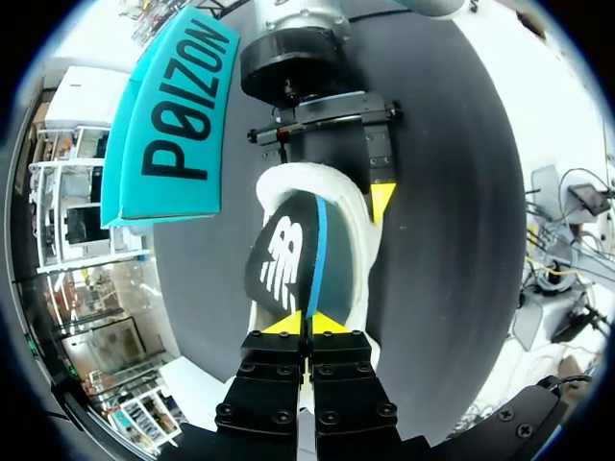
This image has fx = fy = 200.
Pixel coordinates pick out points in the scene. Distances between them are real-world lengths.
1. How far do you reckon point x=376, y=80 is from point x=391, y=259? Write numbers in words.
twenty centimetres
2. How far back from the lens is point x=391, y=259? Write numbers in words.
nineteen centimetres
3. So how far away from us is point x=193, y=183 in this picture? Write numbers in words.
twenty-four centimetres
